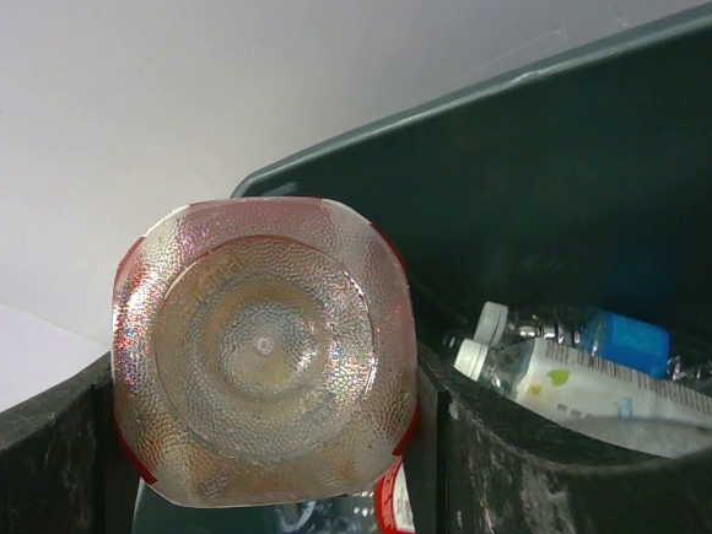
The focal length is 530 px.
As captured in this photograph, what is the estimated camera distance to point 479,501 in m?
0.080

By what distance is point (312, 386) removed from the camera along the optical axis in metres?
0.105

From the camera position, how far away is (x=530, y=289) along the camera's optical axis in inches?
15.38

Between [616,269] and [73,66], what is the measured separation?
384mm

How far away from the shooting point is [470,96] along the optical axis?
256 millimetres

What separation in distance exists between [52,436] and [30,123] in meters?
0.427

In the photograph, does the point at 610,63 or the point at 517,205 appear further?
the point at 517,205

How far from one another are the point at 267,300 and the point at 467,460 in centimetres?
4.7

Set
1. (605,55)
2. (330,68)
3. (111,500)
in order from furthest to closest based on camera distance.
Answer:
(330,68) → (605,55) → (111,500)

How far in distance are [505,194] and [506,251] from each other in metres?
0.057

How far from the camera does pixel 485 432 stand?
8.1 cm

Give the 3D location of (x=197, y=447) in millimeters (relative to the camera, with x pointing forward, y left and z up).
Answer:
(99, 31, -35)

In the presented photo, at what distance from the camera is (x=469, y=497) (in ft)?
0.274

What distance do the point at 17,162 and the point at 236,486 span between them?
0.488m

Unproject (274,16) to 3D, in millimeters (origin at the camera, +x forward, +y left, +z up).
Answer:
(310, 48, 147)

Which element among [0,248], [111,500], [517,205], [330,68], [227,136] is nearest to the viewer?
[111,500]

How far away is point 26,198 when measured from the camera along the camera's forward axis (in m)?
0.524

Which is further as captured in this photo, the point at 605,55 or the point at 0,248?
the point at 0,248

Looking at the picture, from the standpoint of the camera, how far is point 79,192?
50.3 centimetres

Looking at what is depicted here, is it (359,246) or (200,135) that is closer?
(359,246)

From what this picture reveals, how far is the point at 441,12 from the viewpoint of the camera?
30.3 centimetres

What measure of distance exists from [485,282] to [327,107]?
168 millimetres

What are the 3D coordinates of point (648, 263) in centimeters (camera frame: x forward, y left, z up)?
(33.3, -17.1, 0.2)
